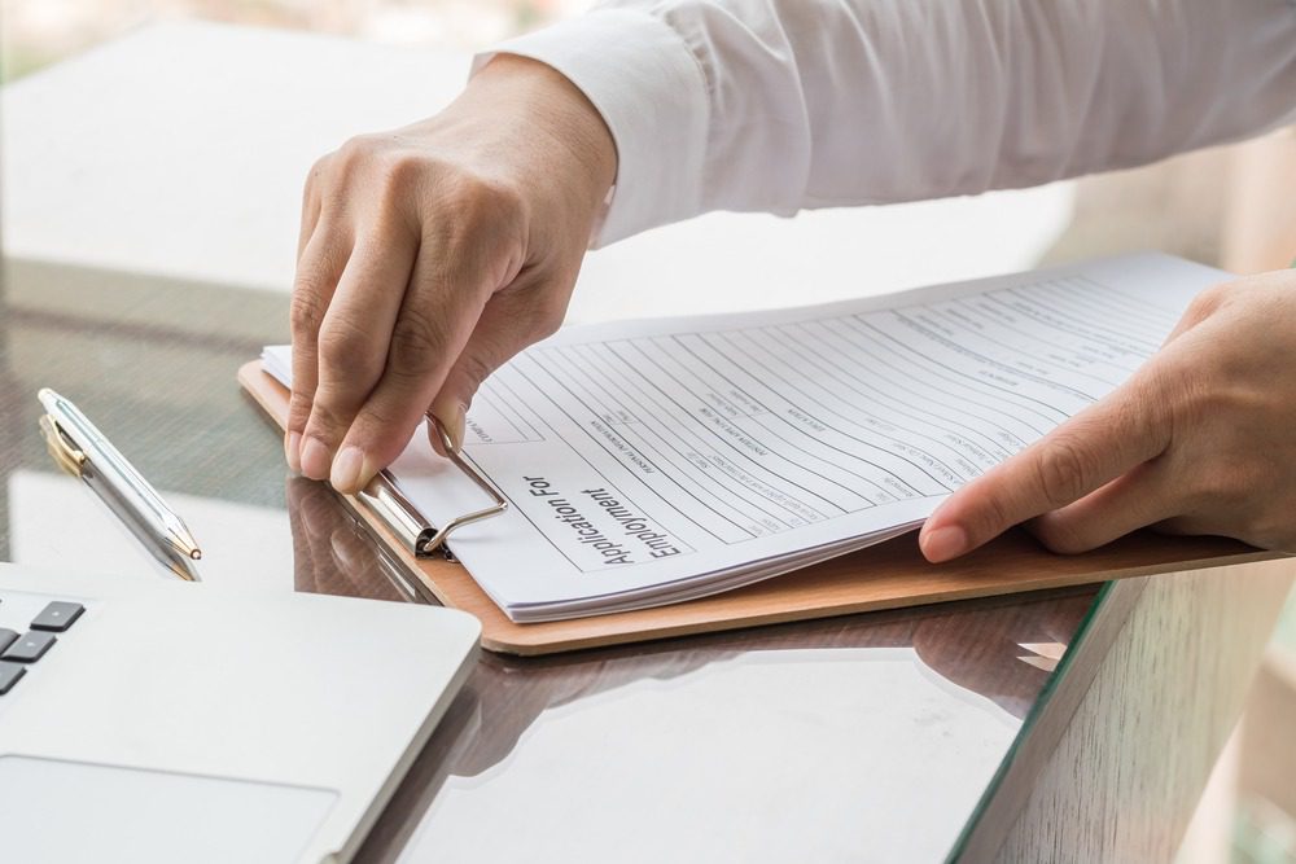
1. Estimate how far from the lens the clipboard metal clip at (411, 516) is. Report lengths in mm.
692 mm
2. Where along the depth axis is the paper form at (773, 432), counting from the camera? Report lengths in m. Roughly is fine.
0.76 m
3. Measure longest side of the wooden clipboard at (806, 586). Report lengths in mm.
280 mm
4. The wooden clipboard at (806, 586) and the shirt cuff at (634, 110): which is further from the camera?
The shirt cuff
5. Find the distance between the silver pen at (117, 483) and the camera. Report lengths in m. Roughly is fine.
0.73 m
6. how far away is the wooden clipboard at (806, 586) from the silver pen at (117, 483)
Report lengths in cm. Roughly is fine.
24 cm
